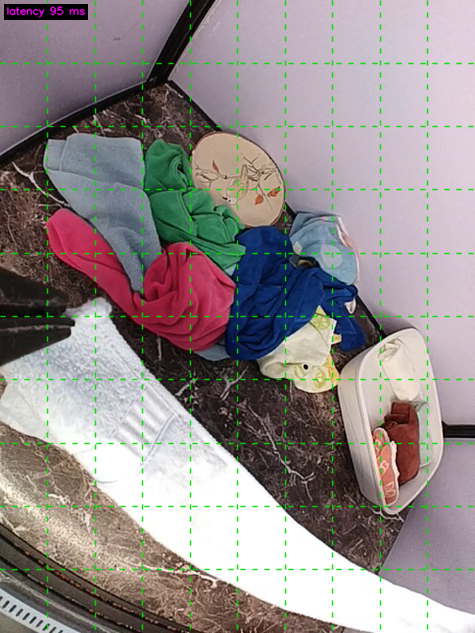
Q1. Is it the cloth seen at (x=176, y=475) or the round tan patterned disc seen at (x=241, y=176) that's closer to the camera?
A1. cloth

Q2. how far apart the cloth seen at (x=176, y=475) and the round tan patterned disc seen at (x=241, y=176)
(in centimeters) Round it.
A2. 56

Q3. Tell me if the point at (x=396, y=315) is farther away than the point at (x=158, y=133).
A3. Yes

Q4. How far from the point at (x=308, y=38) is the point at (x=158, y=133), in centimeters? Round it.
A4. 30

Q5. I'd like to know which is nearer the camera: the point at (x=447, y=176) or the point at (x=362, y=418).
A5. point at (x=447, y=176)

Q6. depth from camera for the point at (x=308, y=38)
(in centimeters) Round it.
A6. 41

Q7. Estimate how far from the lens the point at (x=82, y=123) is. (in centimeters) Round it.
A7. 46

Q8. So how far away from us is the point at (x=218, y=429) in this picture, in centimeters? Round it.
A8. 48

